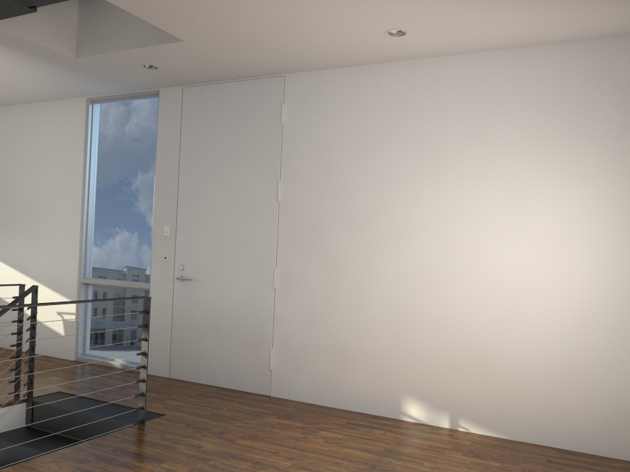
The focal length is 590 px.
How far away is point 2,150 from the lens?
5.38m

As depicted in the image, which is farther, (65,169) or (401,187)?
(65,169)

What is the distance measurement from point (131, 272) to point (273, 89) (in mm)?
1872

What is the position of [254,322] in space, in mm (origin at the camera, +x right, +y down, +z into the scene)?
(-418, 599, 4039)

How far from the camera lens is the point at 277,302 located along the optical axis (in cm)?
397

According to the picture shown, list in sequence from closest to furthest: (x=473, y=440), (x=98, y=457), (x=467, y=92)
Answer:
(x=98, y=457)
(x=473, y=440)
(x=467, y=92)

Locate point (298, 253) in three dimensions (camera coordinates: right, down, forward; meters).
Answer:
(-0.11, 0.12, 3.91)

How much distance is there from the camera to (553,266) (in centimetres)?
318

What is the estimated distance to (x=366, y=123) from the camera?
3.73m

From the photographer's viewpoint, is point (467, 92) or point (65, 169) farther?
point (65, 169)

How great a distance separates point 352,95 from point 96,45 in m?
1.69

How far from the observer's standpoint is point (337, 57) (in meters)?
3.64

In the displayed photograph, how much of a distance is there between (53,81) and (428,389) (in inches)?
139

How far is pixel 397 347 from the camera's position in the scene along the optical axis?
3.56 metres

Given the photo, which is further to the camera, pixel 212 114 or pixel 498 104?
pixel 212 114

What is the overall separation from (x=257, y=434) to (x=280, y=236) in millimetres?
1373

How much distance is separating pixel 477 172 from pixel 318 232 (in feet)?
3.54

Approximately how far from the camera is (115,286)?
15.7ft

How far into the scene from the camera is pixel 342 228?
12.4 ft

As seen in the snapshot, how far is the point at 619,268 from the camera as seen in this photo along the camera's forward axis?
3030 mm

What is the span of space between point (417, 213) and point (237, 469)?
1.80 metres

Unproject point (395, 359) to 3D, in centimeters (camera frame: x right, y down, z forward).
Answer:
(50, 76, 356)

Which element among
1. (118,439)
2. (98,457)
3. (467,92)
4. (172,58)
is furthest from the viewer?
(172,58)
